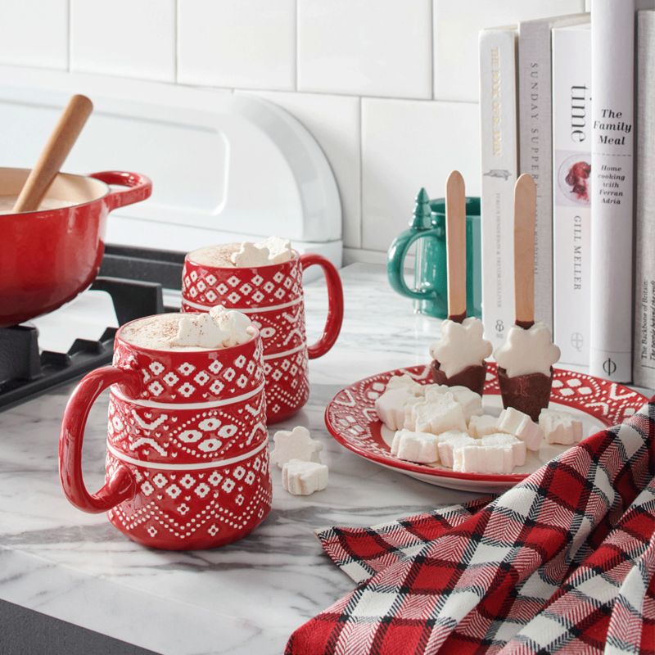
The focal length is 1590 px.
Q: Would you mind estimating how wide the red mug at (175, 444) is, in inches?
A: Roughly 4.9 in
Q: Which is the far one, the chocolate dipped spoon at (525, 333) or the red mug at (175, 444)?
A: The chocolate dipped spoon
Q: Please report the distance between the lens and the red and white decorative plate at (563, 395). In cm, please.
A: Roughly 103.5 cm
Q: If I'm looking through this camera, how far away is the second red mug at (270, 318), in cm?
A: Roughly 98.7 cm
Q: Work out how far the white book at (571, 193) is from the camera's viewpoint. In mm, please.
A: Roughly 1097 mm
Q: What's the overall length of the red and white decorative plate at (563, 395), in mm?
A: Roughly 200 mm
